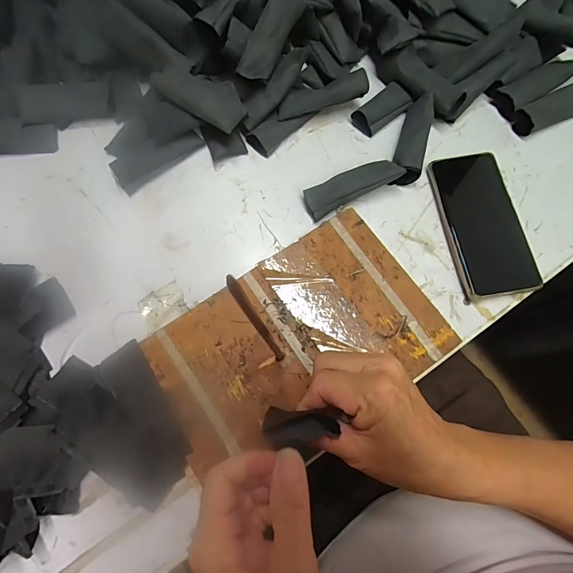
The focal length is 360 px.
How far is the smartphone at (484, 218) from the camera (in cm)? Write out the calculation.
Opposite edges: (460, 156), (505, 295)
Physical span across the line of sight ≈ 15.4 cm
Span in pixels = √((505 − 460)² + (295 − 156)²) = 146 px
Distance = focal length × physical span ÷ span in pixels = 360 × 15.4 ÷ 146 = 38.0 cm
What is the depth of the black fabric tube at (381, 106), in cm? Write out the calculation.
Opposite edges: (357, 129), (405, 91)
Physical span across the line of sight ≈ 7.1 cm
Span in pixels = √((405 − 357)² + (129 − 91)²) = 61 px
Distance = focal length × physical span ÷ span in pixels = 360 × 7.1 ÷ 61 = 41.9 cm
